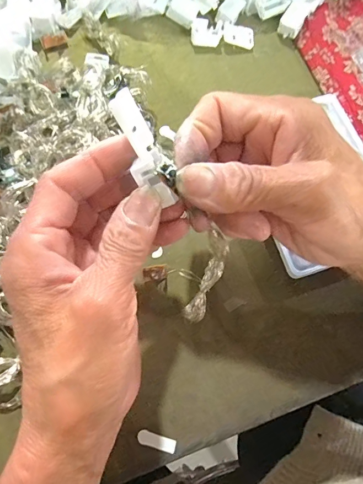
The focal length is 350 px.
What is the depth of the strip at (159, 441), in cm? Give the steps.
Opposite edges: (136, 435), (176, 447)
Real size ~ 2.5 cm
Apparent size = sqrt((176 - 136)**2 + (447 - 435)**2) = 42 px
Depth = focal length * real size / apparent size = 350 * 2.5 / 42 = 20.8 cm
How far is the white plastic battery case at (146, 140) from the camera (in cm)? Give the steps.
Opposite edges: (110, 99), (172, 205)
Real size ~ 5.6 cm
Apparent size = sqrt((172 - 110)**2 + (205 - 99)**2) = 123 px
Depth = focal length * real size / apparent size = 350 * 5.6 / 123 = 15.9 cm
